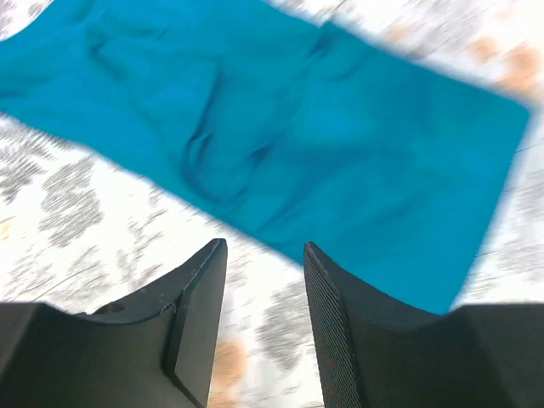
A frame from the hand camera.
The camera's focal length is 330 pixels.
how far do the fingers have to go forward to get to the teal cloth at x=297, y=132
Options: 14.1 centimetres | 21.2 centimetres
Answer:
14.1 centimetres
Checking alignment with the teal cloth at x=297, y=132: does the arm go left or right?
Options: left | right
Answer:
right
